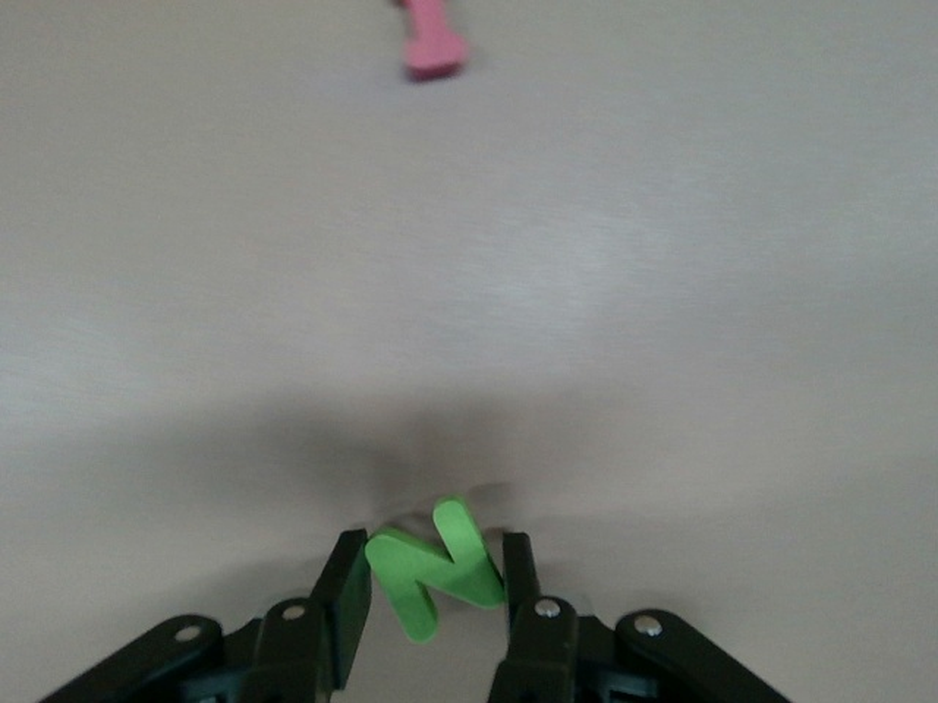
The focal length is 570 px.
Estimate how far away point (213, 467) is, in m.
0.178
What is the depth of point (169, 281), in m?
0.174
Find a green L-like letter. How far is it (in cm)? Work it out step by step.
Position in the image: (408, 564)
Endpoints: (386, 594), (484, 545)
Apparent size = sqrt((484 - 386)^2 + (594 - 545)^2) = 110 px
Actual size: about 3.0 cm
Depth = focal length * actual size / apparent size = 570 * 3.0 / 110 = 15.5 cm
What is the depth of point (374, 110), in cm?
16.8
